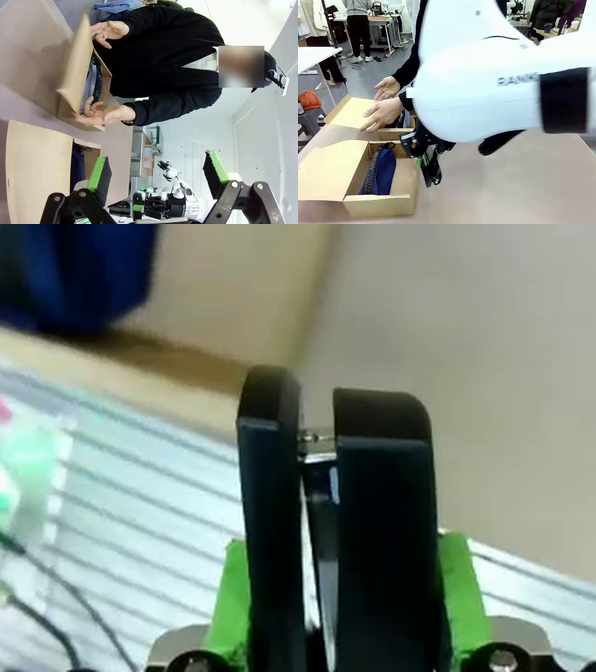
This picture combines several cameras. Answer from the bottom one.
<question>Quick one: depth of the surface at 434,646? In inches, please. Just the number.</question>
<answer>5.2</answer>
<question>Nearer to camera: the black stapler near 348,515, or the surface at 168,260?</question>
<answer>black stapler near 348,515</answer>
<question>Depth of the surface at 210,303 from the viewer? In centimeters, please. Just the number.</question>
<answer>34.5</answer>
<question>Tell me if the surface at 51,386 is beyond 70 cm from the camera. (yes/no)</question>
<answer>no</answer>
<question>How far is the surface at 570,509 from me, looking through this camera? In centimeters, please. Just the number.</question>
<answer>34.6</answer>
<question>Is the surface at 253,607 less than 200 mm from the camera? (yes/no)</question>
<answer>yes</answer>
